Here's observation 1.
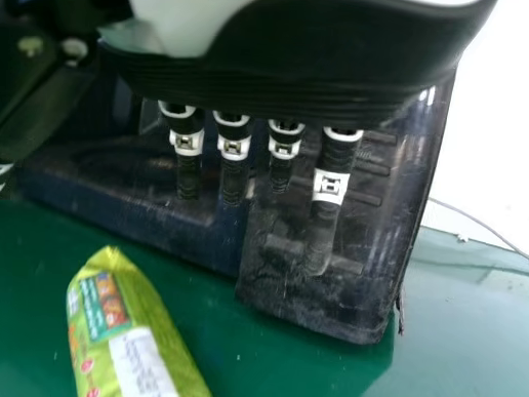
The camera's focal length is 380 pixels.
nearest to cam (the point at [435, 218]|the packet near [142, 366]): The packet near [142, 366].
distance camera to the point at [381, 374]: 22.0 cm.
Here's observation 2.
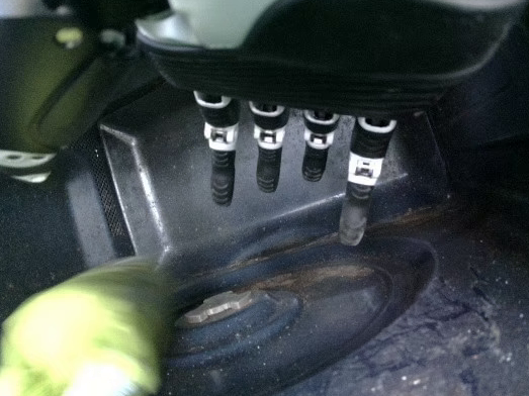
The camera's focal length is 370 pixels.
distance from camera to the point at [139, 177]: 31.1 cm.
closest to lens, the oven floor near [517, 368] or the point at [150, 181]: The oven floor near [517, 368].
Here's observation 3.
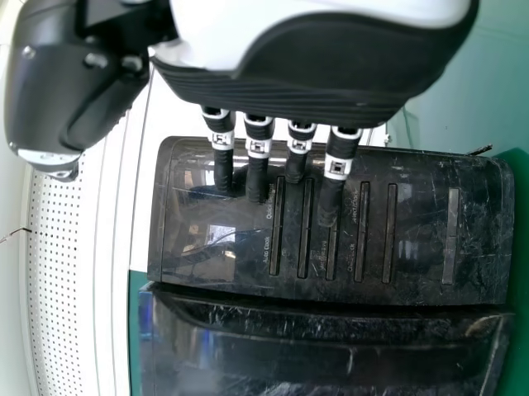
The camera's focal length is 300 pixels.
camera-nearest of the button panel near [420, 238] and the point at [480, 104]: The button panel near [420, 238].
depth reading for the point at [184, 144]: 20.5 cm.
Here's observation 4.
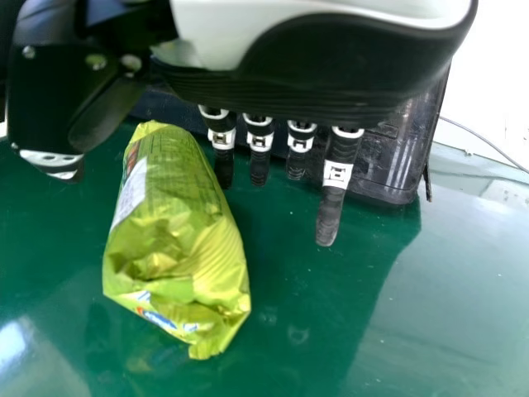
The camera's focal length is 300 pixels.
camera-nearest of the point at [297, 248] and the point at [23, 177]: The point at [297, 248].
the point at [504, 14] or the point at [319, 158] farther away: The point at [504, 14].
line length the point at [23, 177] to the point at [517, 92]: 73.7 cm.
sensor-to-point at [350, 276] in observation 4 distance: 14.8 cm.
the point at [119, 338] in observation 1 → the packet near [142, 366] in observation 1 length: 2.1 cm.
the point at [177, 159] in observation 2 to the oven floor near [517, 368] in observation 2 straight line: 28.7 cm.
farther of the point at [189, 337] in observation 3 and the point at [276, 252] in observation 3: The point at [276, 252] in observation 3.
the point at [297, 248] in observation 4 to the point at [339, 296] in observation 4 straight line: 4.1 cm.
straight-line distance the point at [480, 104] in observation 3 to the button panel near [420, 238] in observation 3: 16.1 cm.
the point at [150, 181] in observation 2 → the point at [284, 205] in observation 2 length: 11.8 cm.
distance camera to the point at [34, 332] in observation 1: 19.4 cm.
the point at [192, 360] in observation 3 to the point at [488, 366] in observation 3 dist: 19.6 cm.
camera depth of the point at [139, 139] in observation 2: 31.2 cm.
